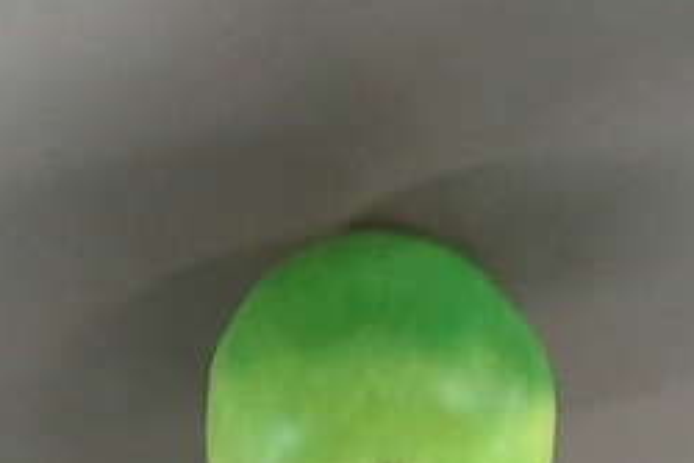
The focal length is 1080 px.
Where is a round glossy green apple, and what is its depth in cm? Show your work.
Location: (378, 383)
Endpoints: (209, 417), (553, 417)
Size in the image = 553 - 209 = 344 px
Physical size ~ 7.7 cm
Depth = focal length * physical size / size in the image = 1080 * 7.7 / 344 = 24.2 cm
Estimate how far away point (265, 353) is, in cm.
23.7
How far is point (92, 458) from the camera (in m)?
0.31
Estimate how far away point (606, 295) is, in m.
0.28
